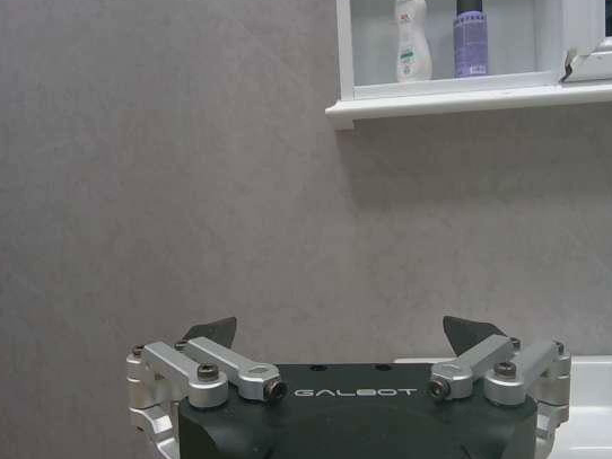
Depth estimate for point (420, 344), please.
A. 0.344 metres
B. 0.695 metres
B
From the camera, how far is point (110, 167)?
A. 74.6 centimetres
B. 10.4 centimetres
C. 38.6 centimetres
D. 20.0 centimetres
A
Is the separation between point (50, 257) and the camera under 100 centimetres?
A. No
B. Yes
B
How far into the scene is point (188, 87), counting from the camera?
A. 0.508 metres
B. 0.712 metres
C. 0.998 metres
B
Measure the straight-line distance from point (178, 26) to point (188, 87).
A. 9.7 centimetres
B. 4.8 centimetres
A
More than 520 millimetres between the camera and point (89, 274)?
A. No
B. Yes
B
